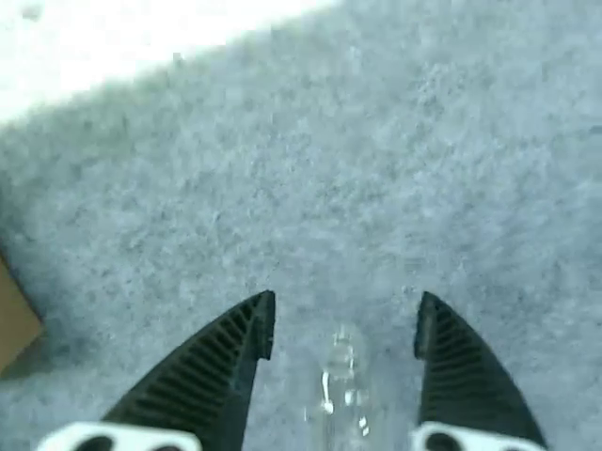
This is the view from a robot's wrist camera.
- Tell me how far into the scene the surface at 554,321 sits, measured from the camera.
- 17.9cm
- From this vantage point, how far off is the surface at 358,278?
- 17.3cm
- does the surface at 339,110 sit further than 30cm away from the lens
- nope
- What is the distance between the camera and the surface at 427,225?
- 16.4cm
